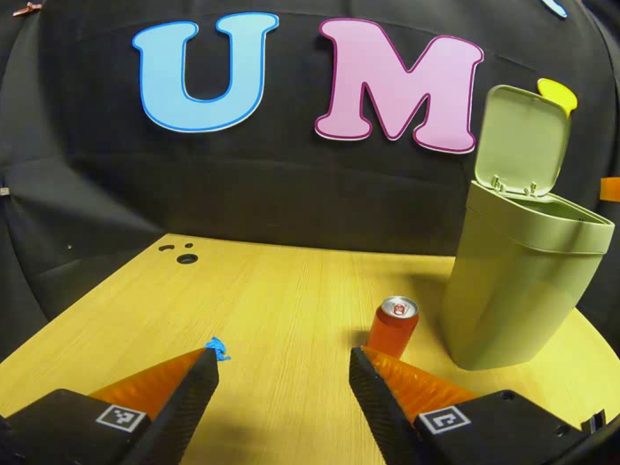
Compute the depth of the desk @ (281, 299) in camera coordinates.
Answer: 53.2 centimeters
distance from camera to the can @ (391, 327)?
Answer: 35.2 centimeters
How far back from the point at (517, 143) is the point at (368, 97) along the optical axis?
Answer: 14.7 centimeters
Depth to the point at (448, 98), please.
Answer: 48.8 centimeters
